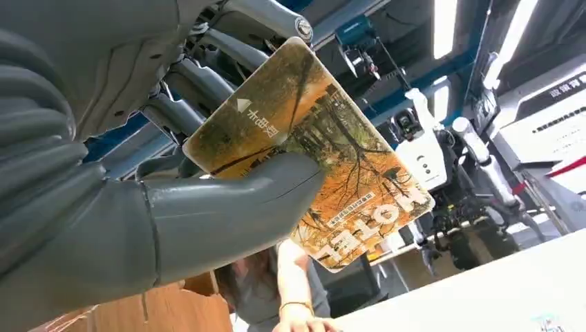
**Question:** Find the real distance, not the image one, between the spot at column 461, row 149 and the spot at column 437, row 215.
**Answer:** 0.36 m

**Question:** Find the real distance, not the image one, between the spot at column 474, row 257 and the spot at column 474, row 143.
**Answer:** 0.55 m

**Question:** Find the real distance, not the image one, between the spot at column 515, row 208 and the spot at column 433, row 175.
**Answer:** 0.37 m

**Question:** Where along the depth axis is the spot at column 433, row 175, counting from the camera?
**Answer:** 1.48 m

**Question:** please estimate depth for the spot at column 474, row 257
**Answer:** 1.43 m

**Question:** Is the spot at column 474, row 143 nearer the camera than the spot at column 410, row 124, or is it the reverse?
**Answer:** The spot at column 474, row 143

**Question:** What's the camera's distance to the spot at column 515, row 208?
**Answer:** 1.33 m

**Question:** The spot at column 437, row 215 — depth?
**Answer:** 1.54 m

